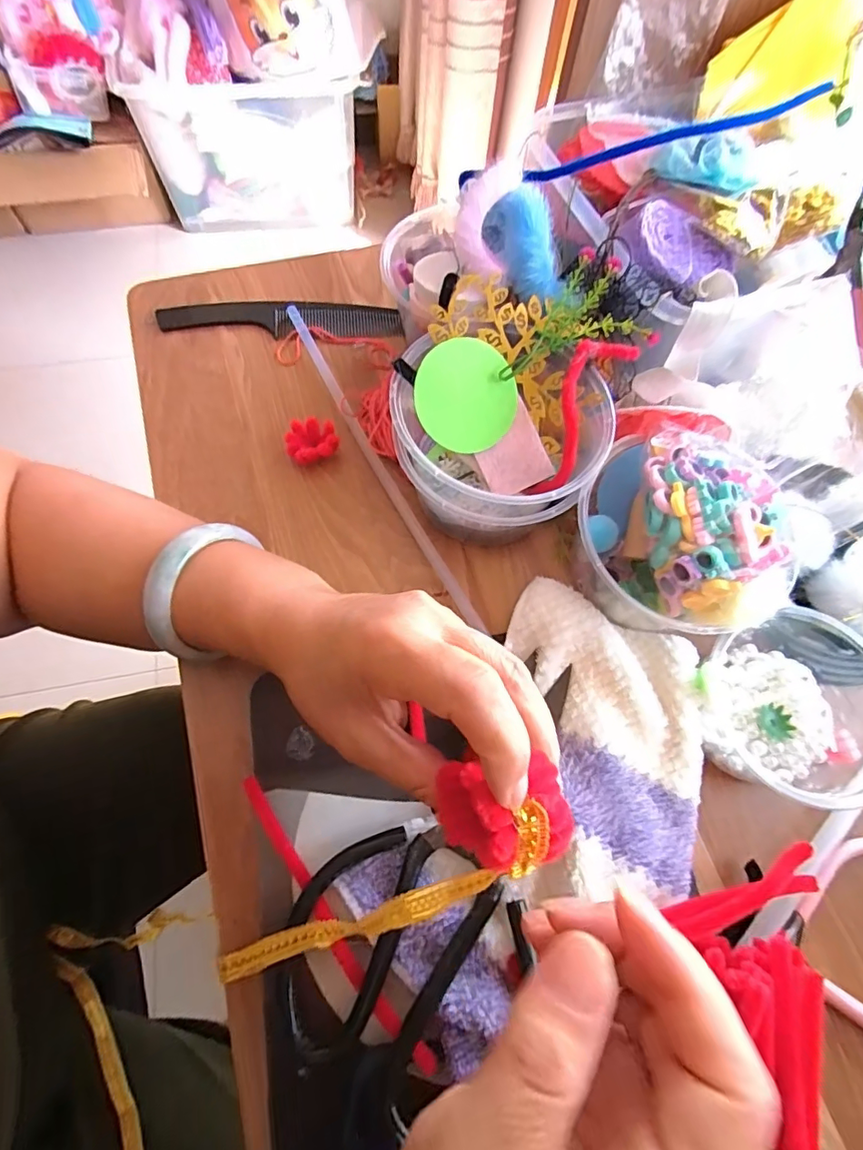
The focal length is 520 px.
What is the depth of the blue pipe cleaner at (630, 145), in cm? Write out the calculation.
Edge pixels: (458, 185), (829, 94)
Physical span ~ 23.1 cm
Apparent span = sqrt((829 - 458)**2 + (185 - 94)**2) = 382 px
Depth = focal length * physical span / apparent span = 520 * 23.1 / 382 = 31.4 cm
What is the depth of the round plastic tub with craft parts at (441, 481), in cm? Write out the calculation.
Edge pixels: (391, 429), (614, 429)
Physical span ~ 12.9 cm
Apparent span = 614 - 391 = 223 px
Depth = focal length * physical span / apparent span = 520 * 12.9 / 223 = 30.1 cm
